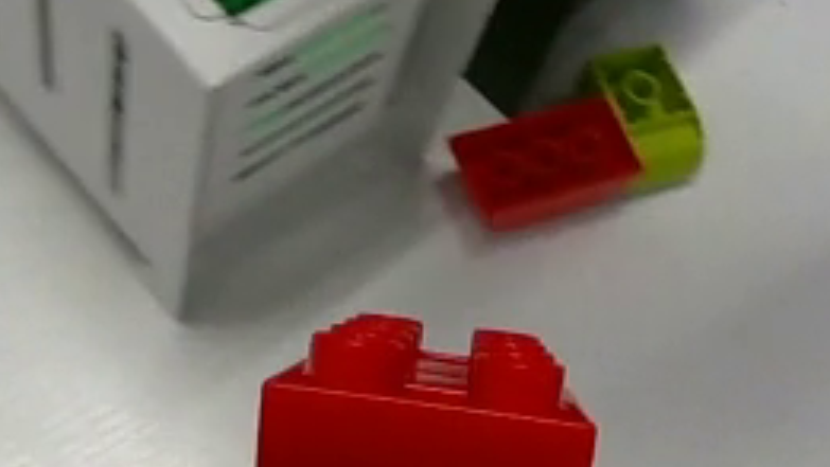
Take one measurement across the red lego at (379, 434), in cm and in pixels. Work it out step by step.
Real size ≈ 3.2 cm
Edge pixels: (262, 419), (590, 463)
Size in the image = √((590 - 262)² + (463 - 419)²) = 331 px
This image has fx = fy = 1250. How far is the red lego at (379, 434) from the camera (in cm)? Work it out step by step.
Distance = focal length · real size / size in the image = 1250 · 3.2 / 331 = 12.1 cm
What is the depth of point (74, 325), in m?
0.387
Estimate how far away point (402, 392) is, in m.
0.126
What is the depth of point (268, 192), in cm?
39.0
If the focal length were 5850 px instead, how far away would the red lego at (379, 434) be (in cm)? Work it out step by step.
Distance = focal length · real size / size in the image = 5850 · 3.2 / 331 = 56.6 cm
